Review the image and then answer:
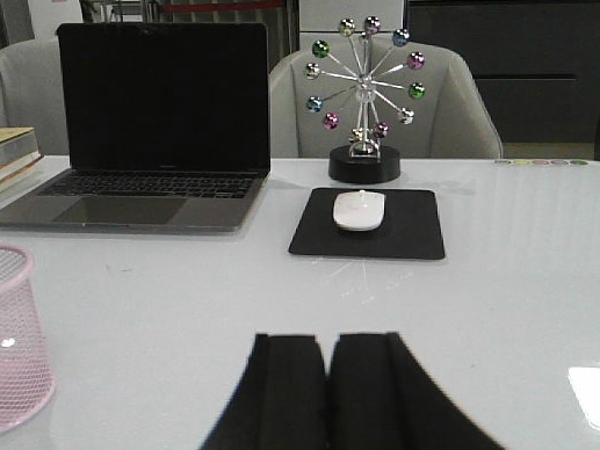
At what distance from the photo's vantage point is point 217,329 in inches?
18.59

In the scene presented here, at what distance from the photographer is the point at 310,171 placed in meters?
0.854

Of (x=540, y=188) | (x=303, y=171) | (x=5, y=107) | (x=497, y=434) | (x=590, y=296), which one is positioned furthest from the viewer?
(x=5, y=107)

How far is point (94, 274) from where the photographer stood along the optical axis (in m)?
0.570

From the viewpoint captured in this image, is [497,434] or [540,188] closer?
[497,434]

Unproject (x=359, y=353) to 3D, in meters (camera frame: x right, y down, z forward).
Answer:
(0.012, 0.025, 0.112)

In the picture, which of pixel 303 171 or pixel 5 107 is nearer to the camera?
pixel 303 171

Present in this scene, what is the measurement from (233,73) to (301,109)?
0.939 feet

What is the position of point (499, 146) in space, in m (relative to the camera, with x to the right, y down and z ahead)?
(0.322, -0.126, 0.914)

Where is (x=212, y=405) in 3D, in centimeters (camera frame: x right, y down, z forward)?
(-5.9, 12.2, 39.0)

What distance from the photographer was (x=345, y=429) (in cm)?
9.1

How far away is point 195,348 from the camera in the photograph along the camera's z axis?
0.450m

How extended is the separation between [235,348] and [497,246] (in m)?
0.308

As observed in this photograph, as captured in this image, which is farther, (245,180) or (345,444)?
(245,180)

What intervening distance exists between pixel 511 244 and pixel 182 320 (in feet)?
1.143

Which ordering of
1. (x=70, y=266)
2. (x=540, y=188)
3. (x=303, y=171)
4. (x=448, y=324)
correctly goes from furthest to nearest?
(x=303, y=171), (x=540, y=188), (x=70, y=266), (x=448, y=324)

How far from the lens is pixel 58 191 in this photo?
767 millimetres

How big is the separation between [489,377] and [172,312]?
0.264 m

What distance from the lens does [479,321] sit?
0.468 m

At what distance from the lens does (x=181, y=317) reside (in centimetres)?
49.3

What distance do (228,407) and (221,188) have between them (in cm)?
68.0

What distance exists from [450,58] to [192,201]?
1.852 ft

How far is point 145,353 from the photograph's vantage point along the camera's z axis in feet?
1.467
